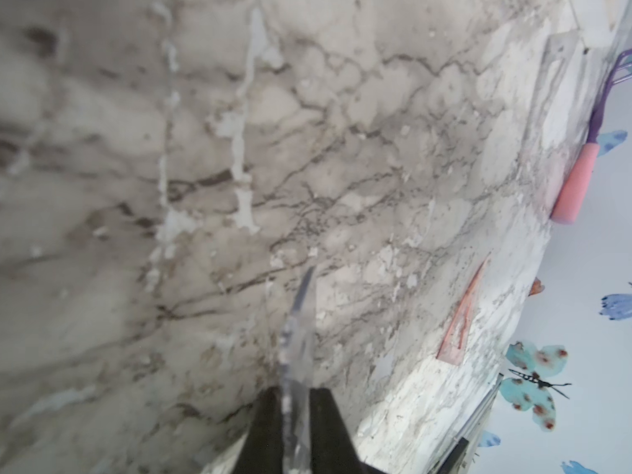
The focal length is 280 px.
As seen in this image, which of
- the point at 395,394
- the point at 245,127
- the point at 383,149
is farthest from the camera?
the point at 395,394

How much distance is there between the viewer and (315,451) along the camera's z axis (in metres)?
0.069

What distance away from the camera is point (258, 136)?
0.068m

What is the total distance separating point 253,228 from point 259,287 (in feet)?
0.058

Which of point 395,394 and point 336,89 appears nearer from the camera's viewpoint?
point 336,89

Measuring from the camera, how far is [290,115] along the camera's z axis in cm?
7.3

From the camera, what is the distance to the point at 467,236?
0.203 meters

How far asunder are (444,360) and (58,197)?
0.923 feet

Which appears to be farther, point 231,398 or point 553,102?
point 553,102

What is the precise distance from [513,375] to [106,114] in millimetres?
719

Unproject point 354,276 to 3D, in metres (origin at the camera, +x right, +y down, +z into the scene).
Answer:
(0.016, 0.015, 0.116)

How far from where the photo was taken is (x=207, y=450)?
0.277 ft

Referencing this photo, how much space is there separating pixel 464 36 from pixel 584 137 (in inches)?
18.33

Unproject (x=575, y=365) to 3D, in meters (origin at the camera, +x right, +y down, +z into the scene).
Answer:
(0.437, 0.204, 0.505)

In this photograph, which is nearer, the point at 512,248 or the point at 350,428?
the point at 350,428

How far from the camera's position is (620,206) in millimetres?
462

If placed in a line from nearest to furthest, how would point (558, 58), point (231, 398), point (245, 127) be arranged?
point (245, 127)
point (231, 398)
point (558, 58)

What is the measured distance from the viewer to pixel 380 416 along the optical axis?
0.184 metres

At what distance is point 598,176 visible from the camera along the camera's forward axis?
0.475m

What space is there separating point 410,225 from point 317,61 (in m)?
0.087

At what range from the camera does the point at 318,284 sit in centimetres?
10.0

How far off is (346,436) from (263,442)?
21mm

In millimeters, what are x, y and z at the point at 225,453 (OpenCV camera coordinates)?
(-30, 67, 90)
